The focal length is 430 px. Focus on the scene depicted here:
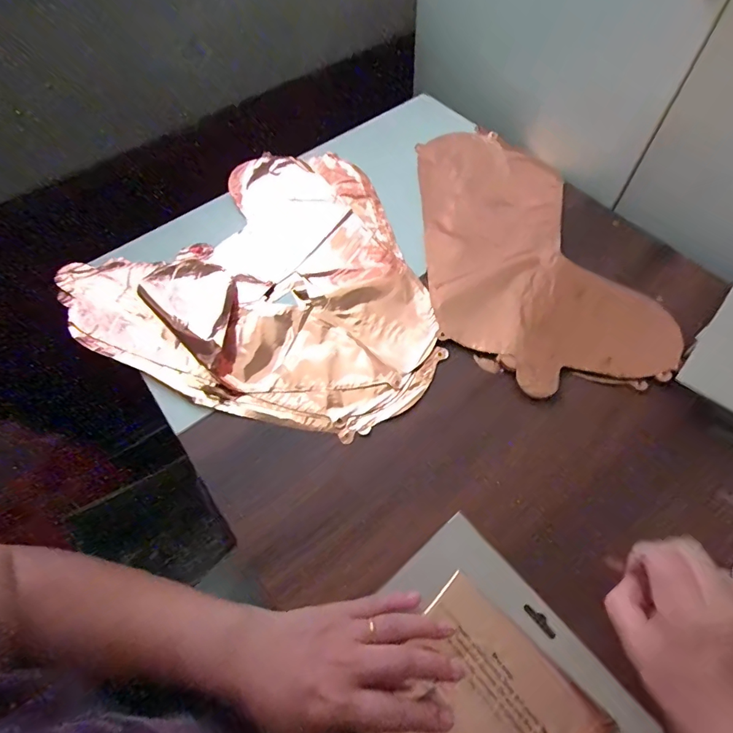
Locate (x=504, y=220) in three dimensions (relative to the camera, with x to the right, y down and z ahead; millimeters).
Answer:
(175, -185, 549)

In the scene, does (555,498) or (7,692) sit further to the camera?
(555,498)

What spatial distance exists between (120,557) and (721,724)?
419mm

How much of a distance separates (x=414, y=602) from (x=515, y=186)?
0.513 metres

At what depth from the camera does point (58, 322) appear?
1.536ft

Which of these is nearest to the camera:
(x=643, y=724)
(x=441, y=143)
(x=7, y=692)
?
(x=7, y=692)

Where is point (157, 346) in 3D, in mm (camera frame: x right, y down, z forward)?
(-224, -21, 462)

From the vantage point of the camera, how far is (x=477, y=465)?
39.9 centimetres

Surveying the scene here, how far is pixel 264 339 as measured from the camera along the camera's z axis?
465mm

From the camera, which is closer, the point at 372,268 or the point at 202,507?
the point at 202,507

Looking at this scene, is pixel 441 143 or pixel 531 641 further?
pixel 441 143

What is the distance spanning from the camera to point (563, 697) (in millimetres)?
307

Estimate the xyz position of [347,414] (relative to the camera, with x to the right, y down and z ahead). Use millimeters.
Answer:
(-19, 46, 421)

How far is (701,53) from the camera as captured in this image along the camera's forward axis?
43.0 cm

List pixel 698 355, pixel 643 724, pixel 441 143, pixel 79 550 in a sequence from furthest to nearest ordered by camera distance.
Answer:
pixel 441 143, pixel 698 355, pixel 79 550, pixel 643 724

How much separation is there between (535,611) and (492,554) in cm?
4.9

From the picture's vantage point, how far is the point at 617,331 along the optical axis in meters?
0.453

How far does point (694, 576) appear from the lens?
0.861 feet

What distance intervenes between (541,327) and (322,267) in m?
0.256

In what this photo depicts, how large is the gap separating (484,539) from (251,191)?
503 millimetres

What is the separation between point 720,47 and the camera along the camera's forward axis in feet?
1.366

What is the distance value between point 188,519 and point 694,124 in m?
0.650

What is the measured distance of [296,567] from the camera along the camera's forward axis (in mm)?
366
